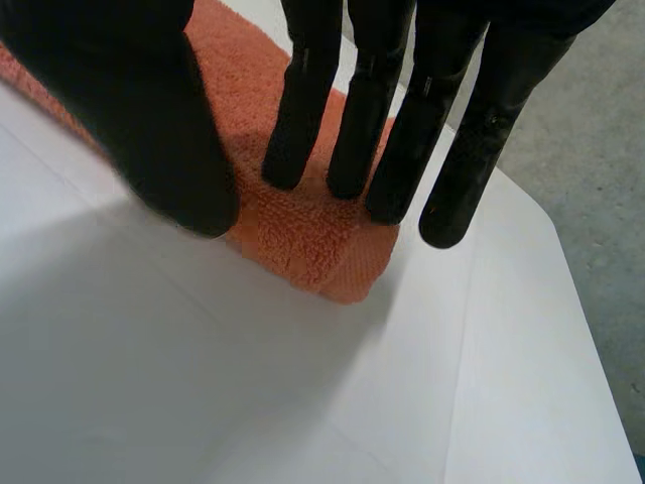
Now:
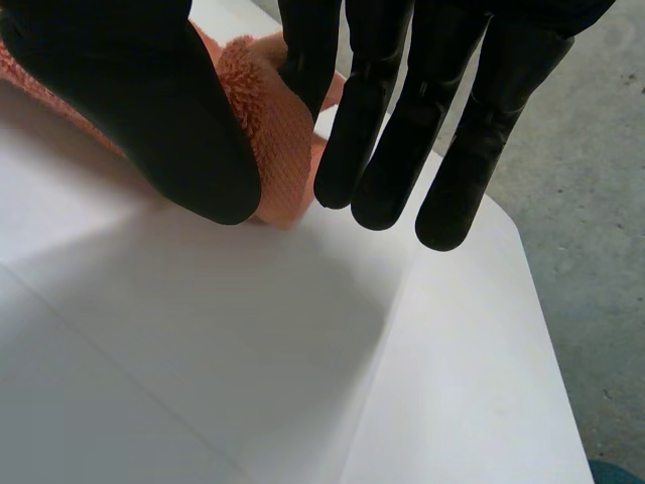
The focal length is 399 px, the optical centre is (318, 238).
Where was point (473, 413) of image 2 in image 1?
[531, 409]
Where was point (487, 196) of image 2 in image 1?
[523, 191]
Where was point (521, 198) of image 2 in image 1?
[558, 194]
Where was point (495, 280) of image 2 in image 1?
[539, 281]
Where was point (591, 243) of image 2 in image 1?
[627, 240]
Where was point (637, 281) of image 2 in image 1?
out of view
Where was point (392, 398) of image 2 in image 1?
[467, 395]
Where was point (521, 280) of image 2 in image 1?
[561, 280]
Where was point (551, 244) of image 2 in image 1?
[587, 240]
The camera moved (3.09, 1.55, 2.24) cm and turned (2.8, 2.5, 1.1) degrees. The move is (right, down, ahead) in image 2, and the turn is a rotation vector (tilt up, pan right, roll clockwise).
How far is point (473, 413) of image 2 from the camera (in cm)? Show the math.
Same point in image 1: (531, 409)
Lens distortion: small
Corrected for the turn = (531, 409) rotated by (-2.8, -2.5, -1.1) degrees = (517, 424)
Disparity in x = 517 − 473 = 44 px
Pixels from centre = 517 − 318 = 199 px
Depth = (focal length × move right − pixels from centre × move ahead) ÷ disparity = (399 × 3.09 − 199 × 2.24) ÷ 44 = (1232.91 − 445.76) ÷ 44 = 787.15 ÷ 44 = 17.9 cm
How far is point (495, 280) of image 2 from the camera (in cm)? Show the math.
Same point in image 1: (539, 281)
Lens distortion: small
Corrected for the turn = (539, 281) rotated by (-2.8, -2.5, -1.1) degrees = (519, 296)
Disparity in x = 519 − 495 = 24 px
Pixels from centre = 519 − 318 = 201 px
Depth = (focal length × move right − pixels from centre × move ahead) ÷ disparity = (399 × 3.09 − 201 × 2.24) ÷ 24 = (1232.91 − 450.24) ÷ 24 = 782.67 ÷ 24 = 32.6 cm
